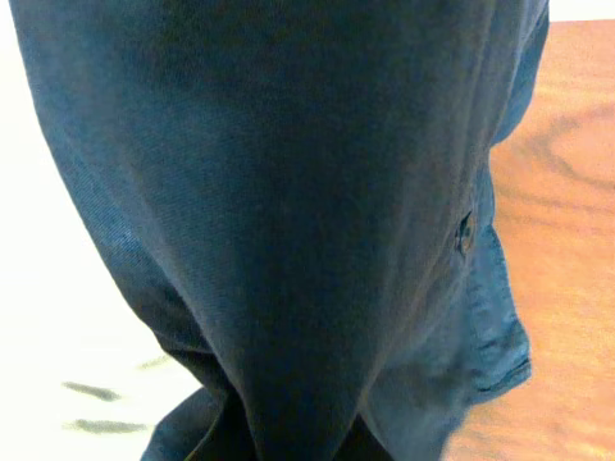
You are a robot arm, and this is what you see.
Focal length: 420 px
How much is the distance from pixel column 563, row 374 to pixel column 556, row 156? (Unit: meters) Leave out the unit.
0.143
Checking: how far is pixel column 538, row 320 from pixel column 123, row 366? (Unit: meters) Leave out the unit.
0.271
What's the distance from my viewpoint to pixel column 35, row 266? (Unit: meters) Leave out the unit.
0.274
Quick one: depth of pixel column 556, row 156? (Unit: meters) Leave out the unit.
0.290
